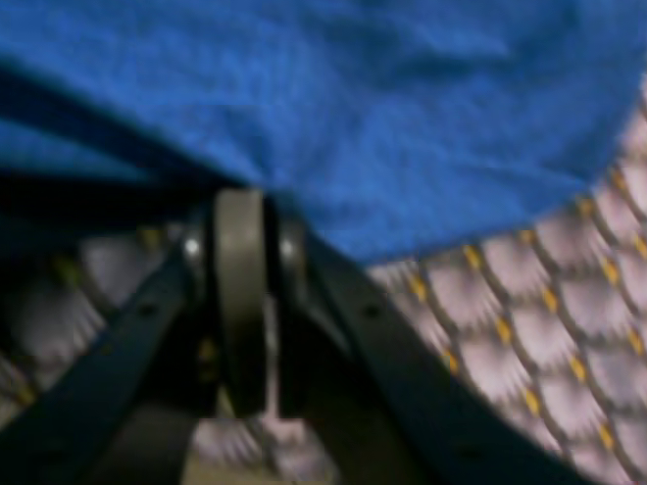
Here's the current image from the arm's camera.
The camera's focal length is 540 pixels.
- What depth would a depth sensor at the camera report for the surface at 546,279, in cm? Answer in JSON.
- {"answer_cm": 22.1}
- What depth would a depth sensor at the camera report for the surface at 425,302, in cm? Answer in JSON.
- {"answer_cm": 19.9}
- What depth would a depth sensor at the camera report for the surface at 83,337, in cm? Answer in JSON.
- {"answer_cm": 15.0}
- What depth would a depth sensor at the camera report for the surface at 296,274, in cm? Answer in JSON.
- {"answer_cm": 9.4}
